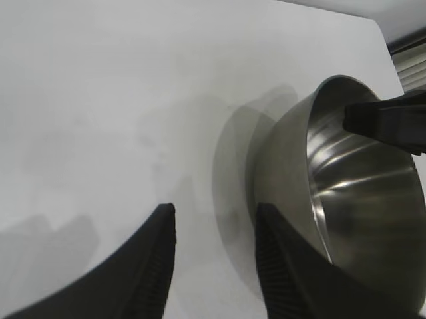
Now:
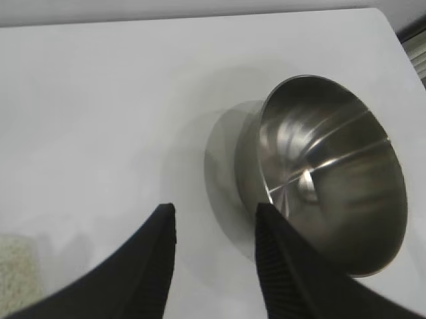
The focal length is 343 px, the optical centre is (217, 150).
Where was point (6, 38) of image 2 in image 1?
out of view
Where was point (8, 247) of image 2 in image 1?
out of view
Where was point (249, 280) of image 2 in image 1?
out of view
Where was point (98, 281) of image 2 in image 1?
on the gripper
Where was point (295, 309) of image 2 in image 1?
on the gripper
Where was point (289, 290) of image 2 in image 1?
on the gripper
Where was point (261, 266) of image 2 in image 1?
on the gripper
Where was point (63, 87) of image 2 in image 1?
out of view
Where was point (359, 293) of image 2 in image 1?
on the gripper
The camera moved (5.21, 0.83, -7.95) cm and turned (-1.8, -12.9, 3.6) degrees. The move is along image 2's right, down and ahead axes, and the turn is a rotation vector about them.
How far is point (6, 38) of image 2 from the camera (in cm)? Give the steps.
In image 1: out of view, so can't triangulate
Depth ≈ 30.6 cm
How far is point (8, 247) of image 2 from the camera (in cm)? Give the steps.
In image 1: out of view, so can't triangulate
Depth ≈ 24.4 cm
